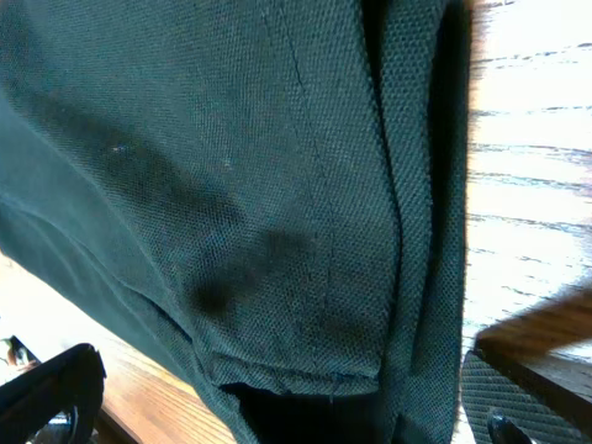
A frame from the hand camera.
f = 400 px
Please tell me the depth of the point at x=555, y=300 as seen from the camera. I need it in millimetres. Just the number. 83
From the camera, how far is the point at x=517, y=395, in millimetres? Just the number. 75
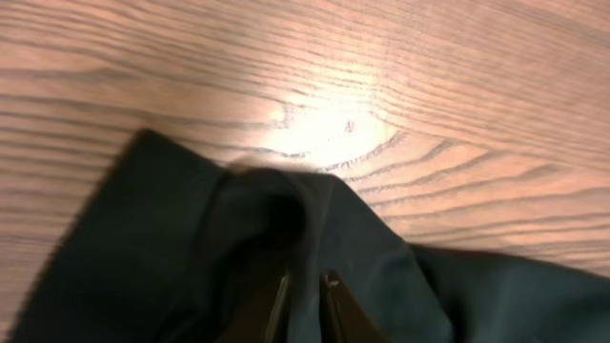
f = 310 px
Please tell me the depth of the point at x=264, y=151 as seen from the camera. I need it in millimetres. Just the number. 160
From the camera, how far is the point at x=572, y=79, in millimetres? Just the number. 199
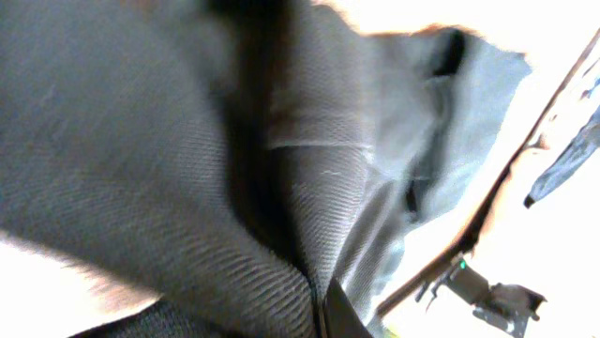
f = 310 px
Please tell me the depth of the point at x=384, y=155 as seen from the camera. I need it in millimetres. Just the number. 226
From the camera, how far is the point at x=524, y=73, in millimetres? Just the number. 321
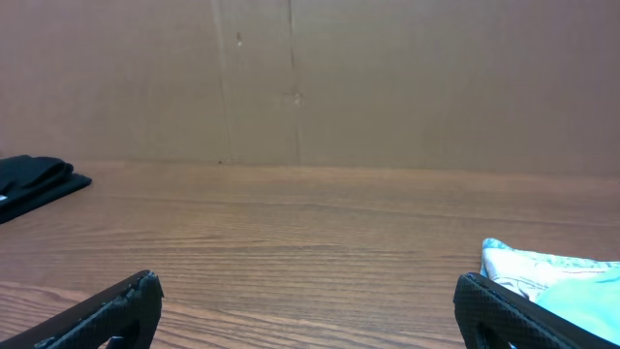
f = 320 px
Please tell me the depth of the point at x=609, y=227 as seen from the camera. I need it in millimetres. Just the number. 421
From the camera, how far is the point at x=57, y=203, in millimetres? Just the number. 560
